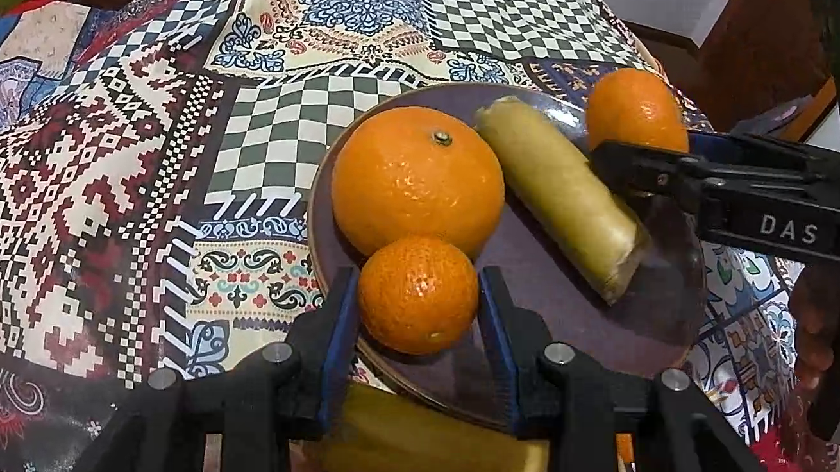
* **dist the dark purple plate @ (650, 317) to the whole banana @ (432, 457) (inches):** 5
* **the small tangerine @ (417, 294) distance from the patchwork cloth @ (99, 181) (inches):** 6
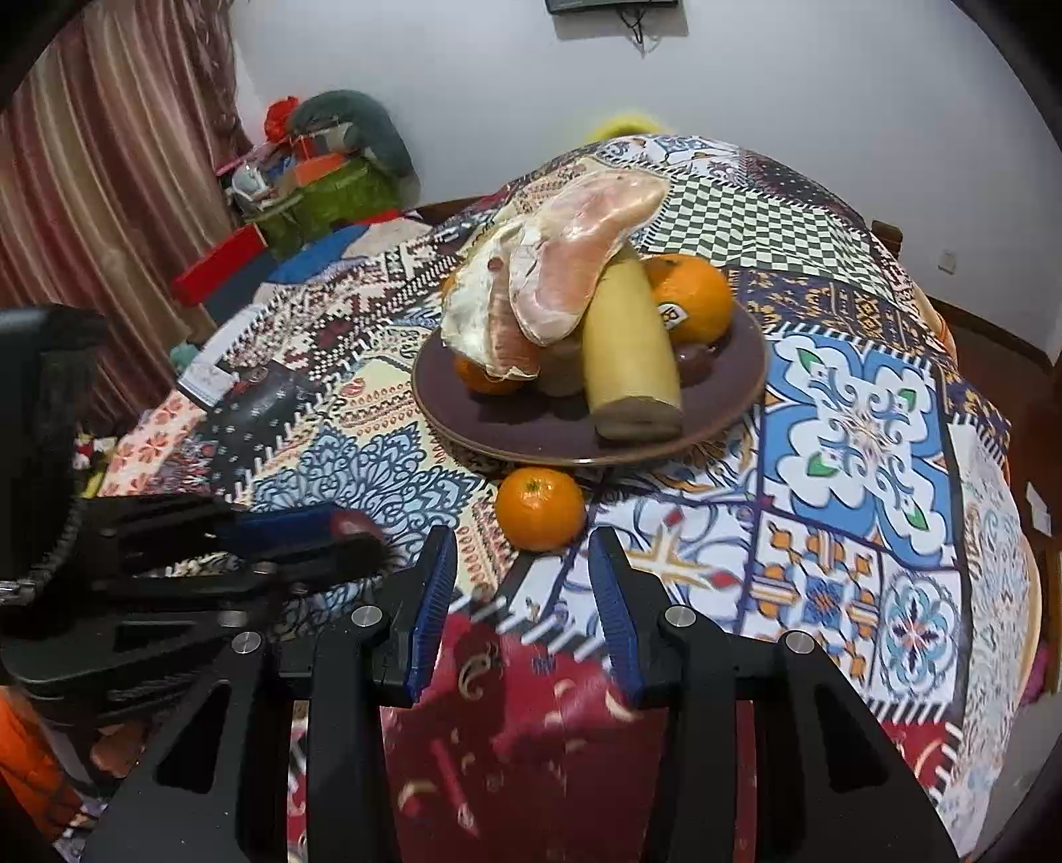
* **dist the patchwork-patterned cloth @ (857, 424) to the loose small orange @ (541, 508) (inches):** 7
